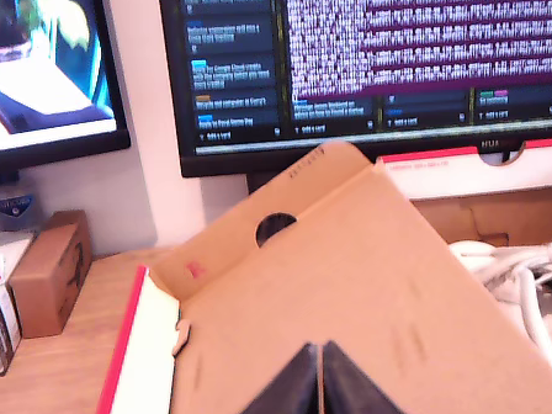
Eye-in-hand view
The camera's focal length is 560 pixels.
Does the camera see pixel (385, 248) from a shorter distance than pixel (97, 93)?
Yes.

How far does pixel (154, 378) lie from the point of view of this shot? In meters, please. Tell me briefly.
Around 0.350 metres.

Nearer to camera: pixel (256, 388), or pixel (350, 179)? Tell me briefly.
Looks like pixel (256, 388).

What's the range from the camera to pixel (52, 355)? In meters, please. Answer in a sentence.
The camera is 0.435 metres from pixel (52, 355).

Looking at this photo, what's the depth of pixel (147, 128)? In meters, please. Tell me briefly.
Close to 0.572 metres.

Between pixel (385, 248) and pixel (52, 355), what's the distance? In meters, please. Tell me briefly.
0.277 metres

Pixel (154, 378) to pixel (97, 93), how far? In meters, please. Tell me briefly.
0.280 metres

